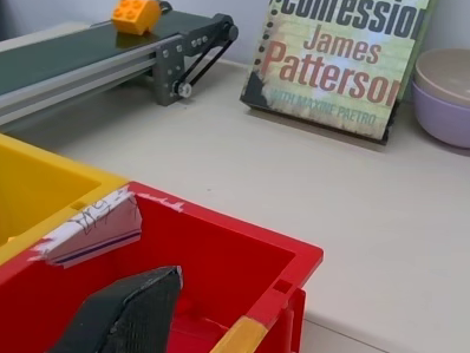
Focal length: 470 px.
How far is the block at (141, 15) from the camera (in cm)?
51.3
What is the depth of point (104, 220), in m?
0.233
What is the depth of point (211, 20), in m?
0.572
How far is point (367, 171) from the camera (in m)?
0.461
